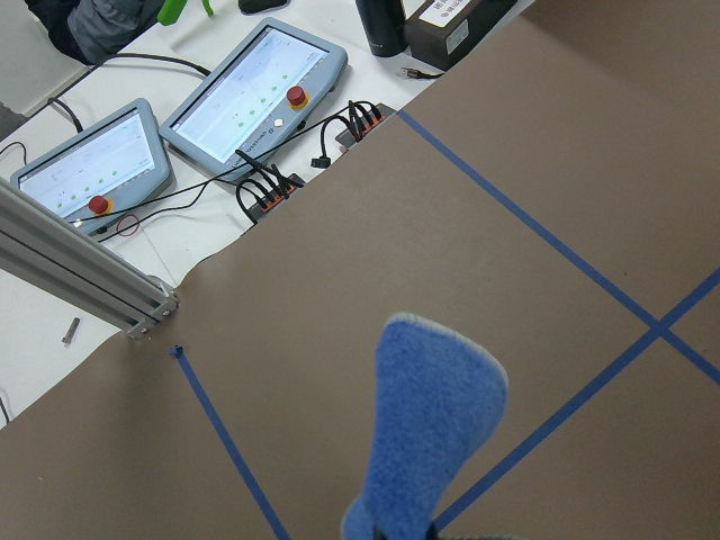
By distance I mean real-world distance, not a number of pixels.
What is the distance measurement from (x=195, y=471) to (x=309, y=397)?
14.3cm

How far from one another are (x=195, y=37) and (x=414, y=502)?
108.5 centimetres

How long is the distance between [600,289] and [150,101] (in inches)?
34.28

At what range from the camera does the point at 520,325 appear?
20.34 inches

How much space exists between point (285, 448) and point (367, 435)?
87 mm

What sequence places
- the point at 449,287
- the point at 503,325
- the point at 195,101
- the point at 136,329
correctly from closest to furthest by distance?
the point at 503,325 < the point at 449,287 < the point at 136,329 < the point at 195,101

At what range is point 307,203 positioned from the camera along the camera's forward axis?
0.655 m

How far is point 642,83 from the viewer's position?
23.51 inches

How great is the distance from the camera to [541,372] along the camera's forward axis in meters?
0.492

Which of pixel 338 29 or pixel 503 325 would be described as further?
pixel 338 29

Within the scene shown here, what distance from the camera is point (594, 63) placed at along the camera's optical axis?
0.627 meters

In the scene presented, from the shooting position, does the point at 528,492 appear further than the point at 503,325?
No

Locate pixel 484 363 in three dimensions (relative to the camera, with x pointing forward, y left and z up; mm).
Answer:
(196, -46, -36)

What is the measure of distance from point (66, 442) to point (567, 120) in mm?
690

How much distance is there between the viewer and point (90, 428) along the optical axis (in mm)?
601

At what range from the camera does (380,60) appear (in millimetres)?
870

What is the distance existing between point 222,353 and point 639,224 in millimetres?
469

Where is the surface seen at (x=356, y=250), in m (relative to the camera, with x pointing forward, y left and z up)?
(0.606, 0.006, 0.021)

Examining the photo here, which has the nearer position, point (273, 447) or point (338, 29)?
point (273, 447)

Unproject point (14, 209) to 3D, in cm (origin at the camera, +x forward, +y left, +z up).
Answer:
(44.0, 29.4, 5.0)

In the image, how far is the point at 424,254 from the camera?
579 millimetres

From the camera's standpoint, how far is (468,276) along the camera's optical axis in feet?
1.817

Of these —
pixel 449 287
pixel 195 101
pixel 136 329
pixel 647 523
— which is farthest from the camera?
pixel 195 101
